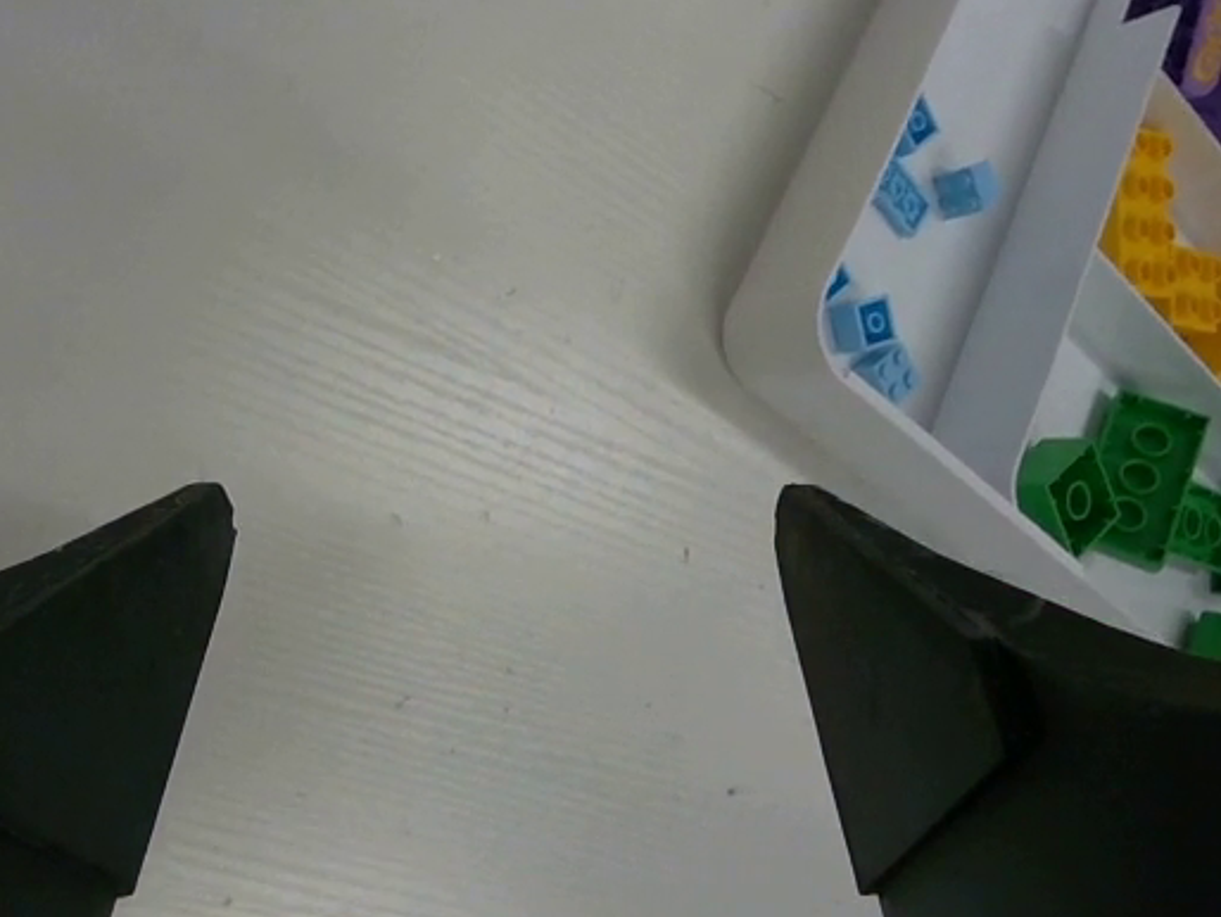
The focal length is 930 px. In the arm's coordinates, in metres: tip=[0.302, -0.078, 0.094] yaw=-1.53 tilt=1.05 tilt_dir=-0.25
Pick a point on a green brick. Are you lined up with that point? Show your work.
Green brick: at (1150, 438)
Going straight down, the gripper lands at: (364, 499)
Offset right in the picture ≈ 0.294 m
Offset up in the picture ≈ 0.020 m
Picture right, in the arm's axes = (cos(yaw), sin(yaw)) = (cos(-1.53), sin(-1.53)) = (0.041, -0.999)
Picture up, in the arm's axes = (-sin(yaw), cos(yaw)) = (0.999, 0.041)
Move = offset right × picture right + offset up × picture up = 0.294 × (0.041, -0.999) + 0.020 × (0.999, 0.041) = (0.032, -0.293) m
Goal = tip + move = (0.302, -0.078) + (0.032, -0.293) = (0.334, -0.371) m
Length of the move = √(0.032² + (-0.293)²) = 0.295 m
Lined up (within 0.02 m)? 0.295 ≥ 0.02, so no
